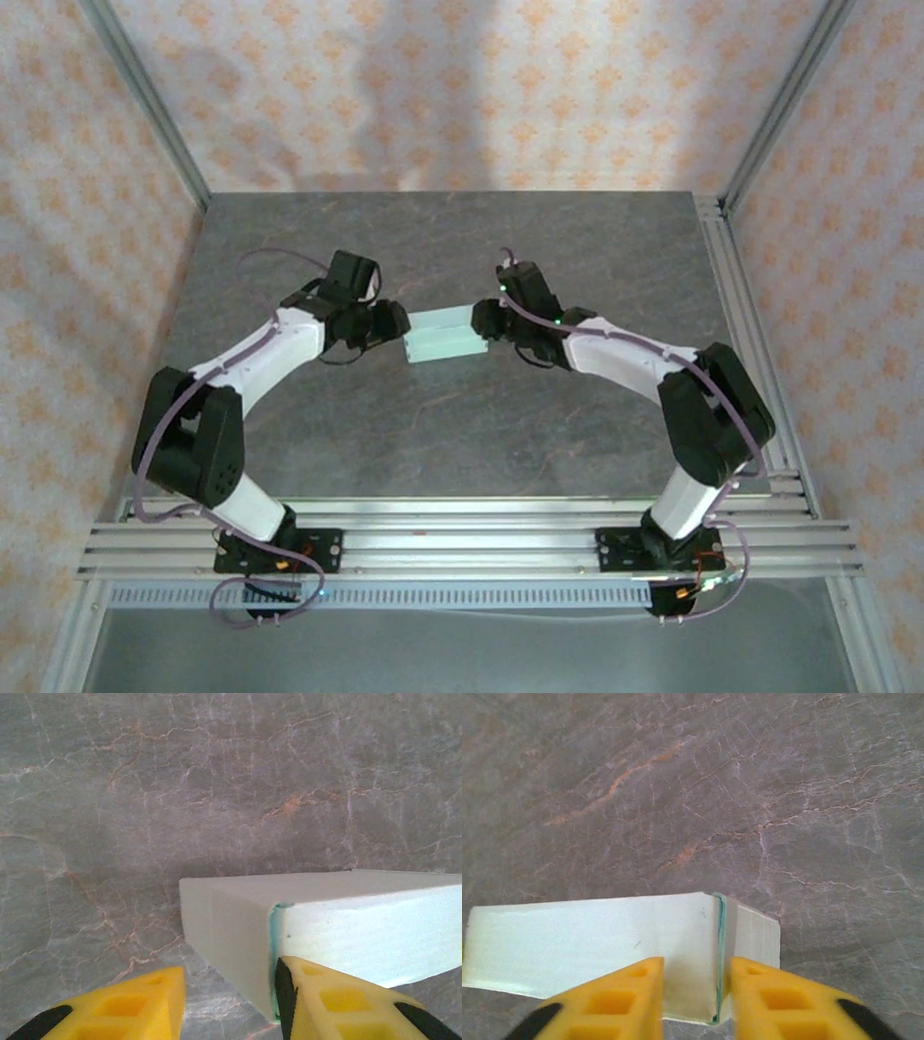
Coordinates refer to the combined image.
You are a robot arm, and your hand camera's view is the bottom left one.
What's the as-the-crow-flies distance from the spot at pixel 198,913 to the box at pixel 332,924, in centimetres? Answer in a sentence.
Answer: The estimated distance from the box at pixel 332,924 to the spot at pixel 198,913 is 7.7 centimetres.
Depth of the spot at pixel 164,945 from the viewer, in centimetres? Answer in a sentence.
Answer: The z-distance from the camera to the spot at pixel 164,945 is 17.9 centimetres.
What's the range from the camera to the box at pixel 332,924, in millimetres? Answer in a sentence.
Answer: The distance from the camera to the box at pixel 332,924 is 98 millimetres.
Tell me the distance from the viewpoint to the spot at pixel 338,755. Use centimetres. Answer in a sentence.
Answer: The spot at pixel 338,755 sits 22.9 centimetres from the camera.
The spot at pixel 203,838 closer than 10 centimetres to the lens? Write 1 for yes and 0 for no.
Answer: 0
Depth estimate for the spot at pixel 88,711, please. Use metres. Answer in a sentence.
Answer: The spot at pixel 88,711 appears at a camera distance of 0.151 metres.
